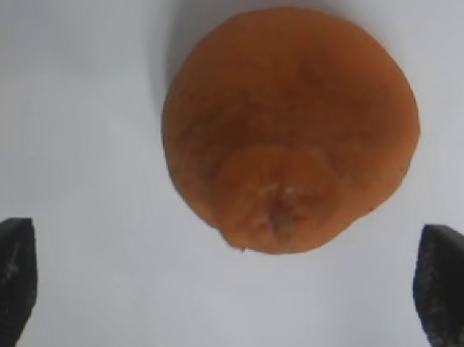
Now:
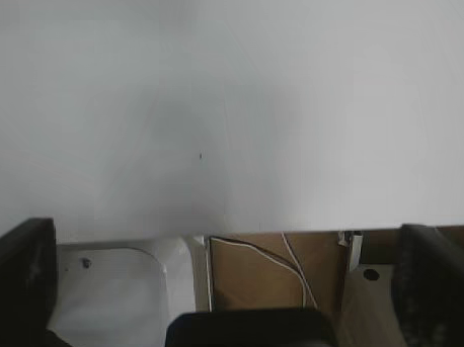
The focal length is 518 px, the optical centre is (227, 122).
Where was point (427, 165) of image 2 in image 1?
out of view
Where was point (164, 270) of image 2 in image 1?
out of view
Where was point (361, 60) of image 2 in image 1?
out of view
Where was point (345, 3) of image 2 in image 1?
out of view
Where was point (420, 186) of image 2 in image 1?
out of view
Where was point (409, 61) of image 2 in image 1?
out of view
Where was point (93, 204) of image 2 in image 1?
out of view
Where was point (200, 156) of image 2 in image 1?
out of view
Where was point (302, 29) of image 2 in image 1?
out of view
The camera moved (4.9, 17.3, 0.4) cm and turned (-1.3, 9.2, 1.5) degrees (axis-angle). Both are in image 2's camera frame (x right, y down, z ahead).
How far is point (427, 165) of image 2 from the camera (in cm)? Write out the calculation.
Same point in image 1: out of view, so can't triangulate
Depth by eye ≈ 28.2 cm
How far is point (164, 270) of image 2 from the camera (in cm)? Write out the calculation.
Same point in image 1: out of view, so can't triangulate
Depth by eye ≈ 45.2 cm
